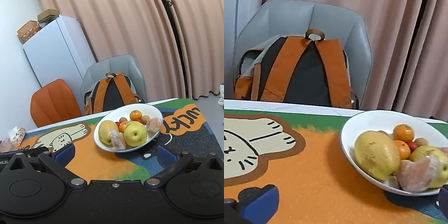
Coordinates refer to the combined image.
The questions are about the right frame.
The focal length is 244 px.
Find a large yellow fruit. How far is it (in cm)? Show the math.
Pixel: (375, 154)
Endpoints: (358, 136), (394, 172)
Size in the image = sqrt((394 - 358)**2 + (172 - 136)**2) = 51 px
Actual size ~ 7.4 cm
Depth = focal length * actual size / size in the image = 244 * 7.4 / 51 = 35.4 cm
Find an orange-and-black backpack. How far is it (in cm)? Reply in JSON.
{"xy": [297, 71], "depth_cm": 67.8}
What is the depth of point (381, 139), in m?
0.338
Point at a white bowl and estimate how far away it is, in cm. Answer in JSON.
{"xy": [349, 126], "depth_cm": 40.0}
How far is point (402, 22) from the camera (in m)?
1.446
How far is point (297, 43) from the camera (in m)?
0.713
